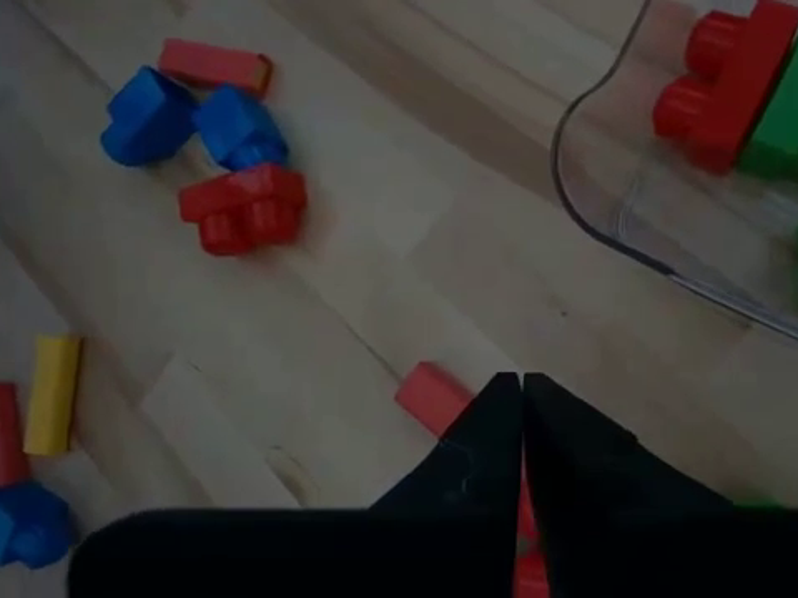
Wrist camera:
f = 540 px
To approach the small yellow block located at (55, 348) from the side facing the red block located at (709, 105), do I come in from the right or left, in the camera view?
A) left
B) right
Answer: B
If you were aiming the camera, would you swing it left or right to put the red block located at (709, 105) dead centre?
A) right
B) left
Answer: A
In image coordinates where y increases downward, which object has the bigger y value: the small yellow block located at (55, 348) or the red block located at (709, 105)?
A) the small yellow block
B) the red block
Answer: A
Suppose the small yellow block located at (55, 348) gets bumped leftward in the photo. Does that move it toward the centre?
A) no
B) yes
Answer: A
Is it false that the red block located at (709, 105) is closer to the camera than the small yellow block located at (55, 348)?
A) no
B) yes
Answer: A
